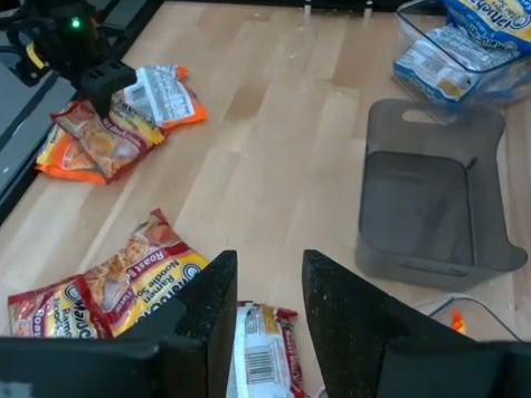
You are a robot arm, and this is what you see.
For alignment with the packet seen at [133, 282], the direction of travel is left.
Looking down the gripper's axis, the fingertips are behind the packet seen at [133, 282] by 227 millimetres.
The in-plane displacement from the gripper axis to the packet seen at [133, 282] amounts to 116 millimetres to the left and 153 millimetres down.
